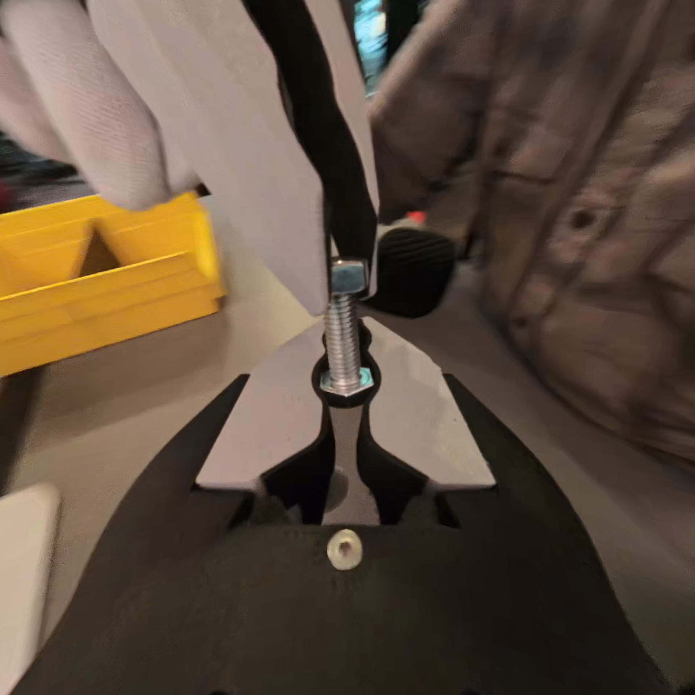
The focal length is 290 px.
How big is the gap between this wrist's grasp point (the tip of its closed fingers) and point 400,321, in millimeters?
244

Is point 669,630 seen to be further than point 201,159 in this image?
Yes

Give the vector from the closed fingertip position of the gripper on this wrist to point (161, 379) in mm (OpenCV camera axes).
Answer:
(-216, 47, 196)

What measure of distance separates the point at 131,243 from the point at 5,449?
1.045ft

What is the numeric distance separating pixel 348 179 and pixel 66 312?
0.387 m

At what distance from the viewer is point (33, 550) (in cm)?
23.6

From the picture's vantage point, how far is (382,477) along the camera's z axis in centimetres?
7.0

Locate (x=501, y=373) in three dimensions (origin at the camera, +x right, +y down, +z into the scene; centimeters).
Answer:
(16.9, 2.9, 32.0)

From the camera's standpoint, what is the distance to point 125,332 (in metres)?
0.368

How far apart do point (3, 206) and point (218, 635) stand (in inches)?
145.12

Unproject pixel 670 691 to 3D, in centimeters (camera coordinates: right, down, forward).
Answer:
(4.3, 4.6, 3.9)

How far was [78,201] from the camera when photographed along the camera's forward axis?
409 millimetres

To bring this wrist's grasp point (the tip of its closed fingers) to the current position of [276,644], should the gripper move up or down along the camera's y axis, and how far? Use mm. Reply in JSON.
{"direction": "down", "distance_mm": 51}

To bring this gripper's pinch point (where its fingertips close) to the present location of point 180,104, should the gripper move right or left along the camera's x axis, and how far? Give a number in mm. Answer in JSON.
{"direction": "left", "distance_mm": 29}

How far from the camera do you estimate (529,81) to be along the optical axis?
22.3 centimetres

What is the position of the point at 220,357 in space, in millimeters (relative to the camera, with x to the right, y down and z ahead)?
(-154, 12, 354)

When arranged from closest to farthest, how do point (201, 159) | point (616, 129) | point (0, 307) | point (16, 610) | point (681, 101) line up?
point (201, 159), point (681, 101), point (616, 129), point (16, 610), point (0, 307)

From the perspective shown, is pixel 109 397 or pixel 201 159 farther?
pixel 109 397

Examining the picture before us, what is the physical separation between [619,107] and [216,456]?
0.965 ft

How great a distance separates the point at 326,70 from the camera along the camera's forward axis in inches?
2.95

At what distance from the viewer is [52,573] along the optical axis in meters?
0.228

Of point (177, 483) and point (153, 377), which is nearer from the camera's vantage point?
point (177, 483)

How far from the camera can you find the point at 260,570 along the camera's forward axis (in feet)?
0.153

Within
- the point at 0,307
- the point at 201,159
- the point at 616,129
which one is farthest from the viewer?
the point at 0,307

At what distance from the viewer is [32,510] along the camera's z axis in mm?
254

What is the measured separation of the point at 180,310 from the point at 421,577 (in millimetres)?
406

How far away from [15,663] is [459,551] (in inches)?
13.15
